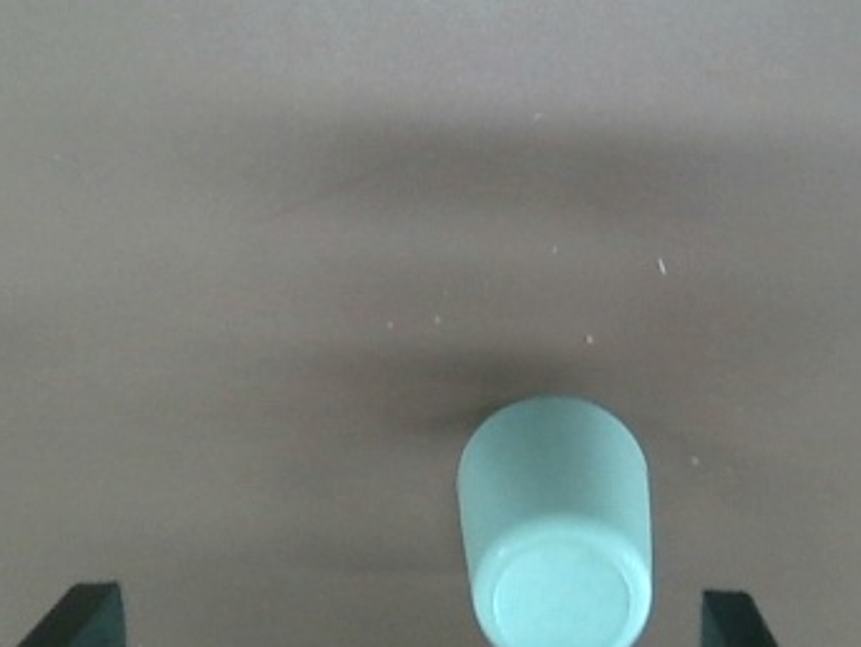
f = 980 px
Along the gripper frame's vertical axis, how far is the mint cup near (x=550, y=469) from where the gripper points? Down 32 mm.
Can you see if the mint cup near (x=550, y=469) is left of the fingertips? no
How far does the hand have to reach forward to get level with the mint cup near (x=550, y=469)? 166 mm.
